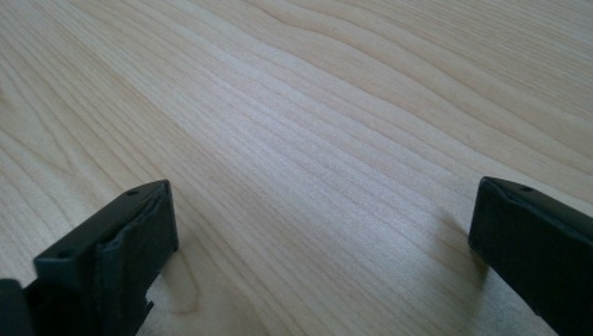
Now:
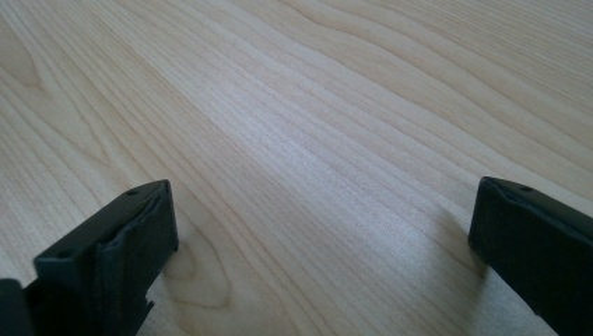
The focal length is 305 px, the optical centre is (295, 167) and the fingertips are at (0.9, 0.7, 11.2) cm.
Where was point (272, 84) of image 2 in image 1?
[239, 86]
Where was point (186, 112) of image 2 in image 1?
[153, 118]
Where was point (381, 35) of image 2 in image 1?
[347, 32]
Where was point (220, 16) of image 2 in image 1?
[186, 19]
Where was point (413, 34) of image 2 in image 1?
[379, 30]
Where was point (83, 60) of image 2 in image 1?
[46, 69]
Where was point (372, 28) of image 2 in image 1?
[339, 26]
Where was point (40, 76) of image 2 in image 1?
[1, 87]
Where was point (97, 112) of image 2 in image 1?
[61, 122]
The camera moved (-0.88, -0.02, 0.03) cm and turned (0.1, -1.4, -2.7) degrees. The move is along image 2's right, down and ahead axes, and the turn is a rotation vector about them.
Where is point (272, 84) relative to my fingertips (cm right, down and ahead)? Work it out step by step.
In image 1: (239, 86)
Lens distortion: small
With the camera's turn undone = (239, 86) rotated by (-0.1, 1.4, 2.7) degrees = (251, 85)
Shift in x = 251 − 272 = -21 px
Pixels from centre = 251 − 295 = -44 px
Depth = (focal length × move right − pixels from centre × move ahead) / shift = (305 × (-0.88) − (-44) × 0.03) / (-21) = (-268.4 − (-1.32)) / (-21) = -267.08 / (-21) = 12.7 cm
Right of the camera = (x − centre x) × depth / focal length = (272 − 295) × 12.7 / 305 = -1.0 cm
Down from the camera = (y − centre y) × depth / focal length = (84 − 167) × 12.7 / 305 = -3.5 cm
From the fingertips = (right, down, depth) − fingertips = (-1.0, -3.5, 12.7) − (0.9, 0.7, 11.2) = (-1.9, -4.2, 1.5) cm
Between the fingers? no
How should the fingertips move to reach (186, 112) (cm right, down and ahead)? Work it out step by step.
In image 1: (153, 118)
Lens distortion: small
With the camera's turn undone = (153, 118) rotated by (-0.1, 1.4, 2.7) degrees = (164, 113)
Shift in x = 164 − 186 = -22 px
Pixels from centre = 164 − 295 = -131 px
Depth = (focal length × move right − pixels from centre × move ahead) / shift = (305 × (-0.88) − (-131) × 0.03) / (-22) = (-268.4 − (-3.93)) / (-22) = -264.47 / (-22) = 12.0 cm
Right of the camera = (x − centre x) × depth / focal length = (186 − 295) × 12.0 / 305 = -4.3 cm
Down from the camera = (y − centre y) × depth / focal length = (112 − 167) × 12.0 / 305 = -2.2 cm
From the fingertips = (right, down, depth) − fingertips = (-4.3, -2.2, 12.0) − (0.9, 0.7, 11.2) = (-5.2, -2.9, 0.8) cm
Between the fingers? no
